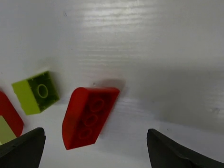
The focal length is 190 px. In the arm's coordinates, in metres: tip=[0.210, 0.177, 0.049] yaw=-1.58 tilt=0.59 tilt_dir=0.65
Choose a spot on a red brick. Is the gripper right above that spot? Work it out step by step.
Red brick: pixel (89, 117)
Going straight down, the gripper lands at: (105, 120)
Offset right in the image: about -0.008 m
Offset up in the image: about 0.009 m
Image right, in the arm's axes = (cos(yaw), sin(yaw)) = (cos(-1.58), sin(-1.58)) = (-0.009, -1.000)
Image up, in the arm's axes = (-sin(yaw), cos(yaw)) = (1.000, -0.009)
Move = offset right * image right + offset up * image up = -0.008 * (-0.009, -1.000) + 0.009 * (1.000, -0.009) = (0.009, 0.008) m
Target = tip + move = (0.210, 0.177) + (0.009, 0.008) = (0.219, 0.185) m
Length of the move = sqrt(0.009^2 + 0.008^2) = 0.012 m
Lined up (within 0.02 m)? 0.012 < 0.02, so yes
